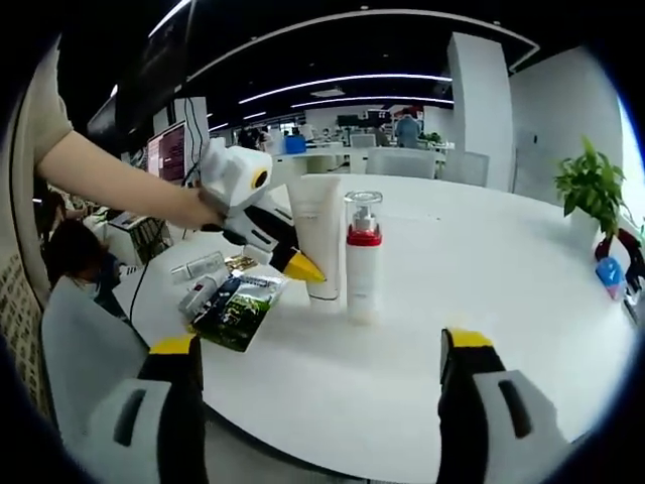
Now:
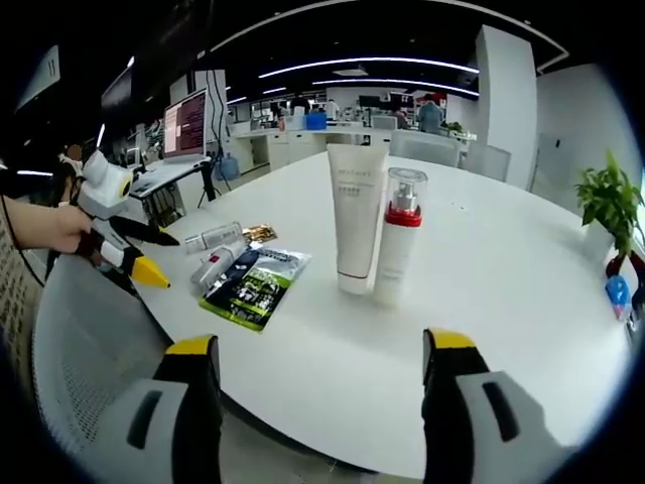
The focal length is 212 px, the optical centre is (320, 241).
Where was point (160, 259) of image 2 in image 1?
[149, 289]
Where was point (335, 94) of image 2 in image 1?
[313, 115]
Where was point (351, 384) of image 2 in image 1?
[329, 397]
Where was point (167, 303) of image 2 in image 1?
[158, 330]
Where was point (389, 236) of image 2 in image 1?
[352, 257]
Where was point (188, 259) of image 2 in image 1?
[176, 289]
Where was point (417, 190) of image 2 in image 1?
[374, 210]
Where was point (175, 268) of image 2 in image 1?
[164, 298]
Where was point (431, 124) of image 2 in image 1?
[409, 137]
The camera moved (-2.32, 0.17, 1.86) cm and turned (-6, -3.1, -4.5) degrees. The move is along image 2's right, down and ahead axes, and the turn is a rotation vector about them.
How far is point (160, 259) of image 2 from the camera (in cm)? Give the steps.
Same point in image 1: (149, 289)
Lens distortion: too large to triangulate
Depth by eye ~ 36.0 cm
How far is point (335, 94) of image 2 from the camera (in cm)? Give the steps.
Same point in image 1: (313, 115)
Lens distortion: too large to triangulate
Depth by eye ~ 477.9 cm
